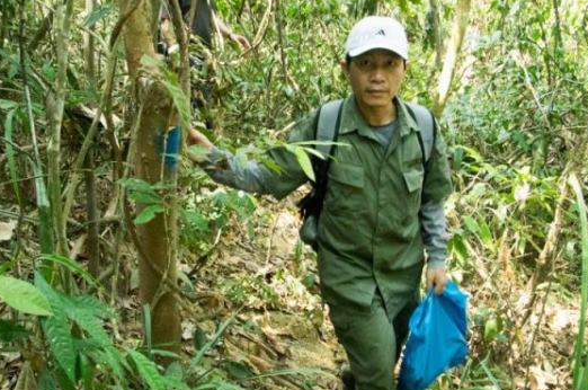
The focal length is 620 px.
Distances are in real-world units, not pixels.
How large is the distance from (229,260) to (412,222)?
1.38 m

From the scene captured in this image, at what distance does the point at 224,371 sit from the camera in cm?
242

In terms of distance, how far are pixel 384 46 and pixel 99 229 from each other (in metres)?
1.39

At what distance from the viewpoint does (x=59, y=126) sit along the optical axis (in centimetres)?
138

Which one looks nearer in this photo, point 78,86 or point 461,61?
point 78,86

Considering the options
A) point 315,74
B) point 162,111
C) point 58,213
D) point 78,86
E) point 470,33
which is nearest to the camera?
point 58,213

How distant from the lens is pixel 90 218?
7.42 feet

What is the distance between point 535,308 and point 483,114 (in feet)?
6.06

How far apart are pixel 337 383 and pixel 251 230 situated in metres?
0.86

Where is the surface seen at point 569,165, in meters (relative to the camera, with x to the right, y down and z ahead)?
(1.25, -0.13, 2.88)

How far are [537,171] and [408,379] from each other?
1.99 m

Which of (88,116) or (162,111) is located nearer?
(162,111)

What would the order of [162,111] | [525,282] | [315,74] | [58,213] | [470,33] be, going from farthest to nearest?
1. [470,33]
2. [315,74]
3. [525,282]
4. [162,111]
5. [58,213]

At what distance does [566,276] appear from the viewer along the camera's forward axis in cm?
371

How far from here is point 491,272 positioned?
341cm

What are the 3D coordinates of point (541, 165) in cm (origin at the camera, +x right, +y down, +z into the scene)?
(163, -19, 416)

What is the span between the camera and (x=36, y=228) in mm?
2589

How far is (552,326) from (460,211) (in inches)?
37.0

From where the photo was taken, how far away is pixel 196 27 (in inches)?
170

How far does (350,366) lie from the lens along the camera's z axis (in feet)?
8.59

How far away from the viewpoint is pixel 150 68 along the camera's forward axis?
162cm

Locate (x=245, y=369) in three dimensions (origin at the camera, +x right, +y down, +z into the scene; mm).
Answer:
(-194, 688, 2409)
